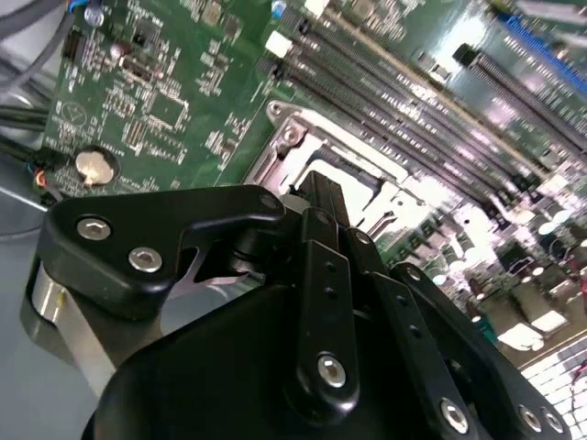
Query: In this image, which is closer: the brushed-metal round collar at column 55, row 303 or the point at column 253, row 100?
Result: the brushed-metal round collar at column 55, row 303
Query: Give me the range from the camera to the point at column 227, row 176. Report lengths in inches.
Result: about 7.8 inches
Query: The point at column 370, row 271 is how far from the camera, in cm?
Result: about 10.5 centimeters
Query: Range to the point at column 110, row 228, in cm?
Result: about 7.5 centimeters
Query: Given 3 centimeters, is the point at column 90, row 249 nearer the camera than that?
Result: nope
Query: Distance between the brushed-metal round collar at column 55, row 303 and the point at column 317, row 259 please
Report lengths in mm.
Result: about 58 millimeters
